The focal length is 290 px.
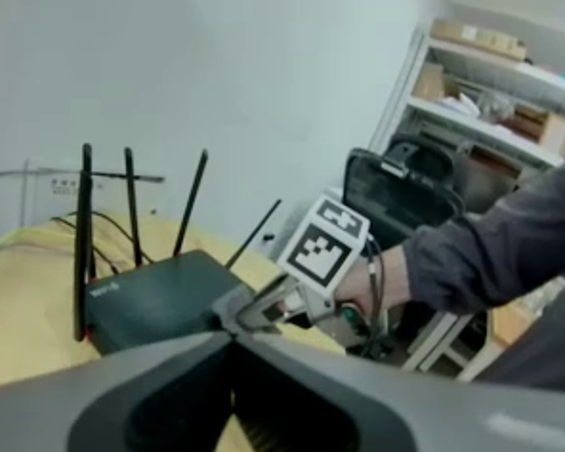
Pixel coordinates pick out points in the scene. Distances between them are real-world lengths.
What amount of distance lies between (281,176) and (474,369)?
0.909 metres

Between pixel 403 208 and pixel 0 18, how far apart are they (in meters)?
1.190

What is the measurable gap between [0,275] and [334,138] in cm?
117.2

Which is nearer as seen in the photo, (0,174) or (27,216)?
(0,174)

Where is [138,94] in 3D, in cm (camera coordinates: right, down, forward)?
(-27.9, -26.2, 48.3)

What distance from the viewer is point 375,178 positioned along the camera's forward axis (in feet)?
3.741

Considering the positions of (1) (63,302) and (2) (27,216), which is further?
(2) (27,216)

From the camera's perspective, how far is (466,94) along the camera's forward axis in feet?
5.687

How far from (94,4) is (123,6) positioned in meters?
0.052

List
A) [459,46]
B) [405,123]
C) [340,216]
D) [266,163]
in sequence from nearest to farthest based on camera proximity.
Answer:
[340,216]
[266,163]
[459,46]
[405,123]

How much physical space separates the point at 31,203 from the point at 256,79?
60.7 cm

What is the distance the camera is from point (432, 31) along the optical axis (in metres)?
1.418

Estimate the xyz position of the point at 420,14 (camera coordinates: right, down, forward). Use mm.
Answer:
(802, -1121, 1298)

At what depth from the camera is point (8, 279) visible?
0.284 meters

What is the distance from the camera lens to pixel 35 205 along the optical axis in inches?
16.98

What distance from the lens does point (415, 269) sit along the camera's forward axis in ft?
0.997

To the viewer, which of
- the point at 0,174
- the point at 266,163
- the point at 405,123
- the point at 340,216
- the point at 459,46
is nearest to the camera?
the point at 340,216

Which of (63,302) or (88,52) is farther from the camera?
(88,52)

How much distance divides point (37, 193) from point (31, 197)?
1.4 centimetres

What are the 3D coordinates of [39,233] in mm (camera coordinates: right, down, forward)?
(-397, 21, 371)

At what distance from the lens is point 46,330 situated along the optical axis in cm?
26.4

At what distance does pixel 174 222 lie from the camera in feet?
2.102

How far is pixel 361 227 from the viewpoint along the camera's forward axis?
1.019 feet
